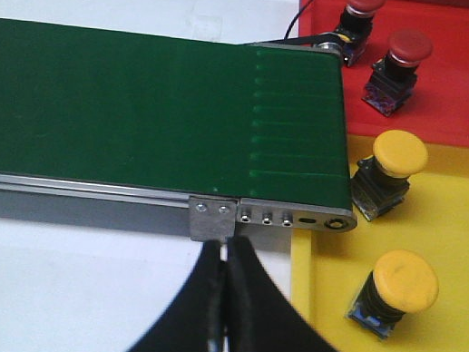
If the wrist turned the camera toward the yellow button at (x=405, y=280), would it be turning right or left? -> Right
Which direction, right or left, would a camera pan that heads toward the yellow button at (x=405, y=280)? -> Right
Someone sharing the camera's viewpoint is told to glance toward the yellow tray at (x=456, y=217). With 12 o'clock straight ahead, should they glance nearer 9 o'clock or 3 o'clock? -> 3 o'clock
